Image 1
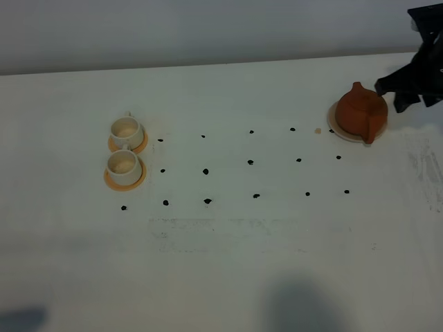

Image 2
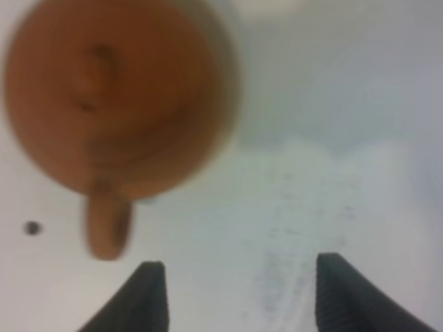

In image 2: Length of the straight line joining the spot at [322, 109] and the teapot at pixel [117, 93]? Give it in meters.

0.111

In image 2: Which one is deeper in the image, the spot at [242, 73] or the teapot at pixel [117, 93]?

spot at [242, 73]

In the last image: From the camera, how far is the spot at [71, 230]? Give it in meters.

0.249

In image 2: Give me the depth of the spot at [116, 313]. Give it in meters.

0.089

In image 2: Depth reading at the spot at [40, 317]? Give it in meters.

0.256

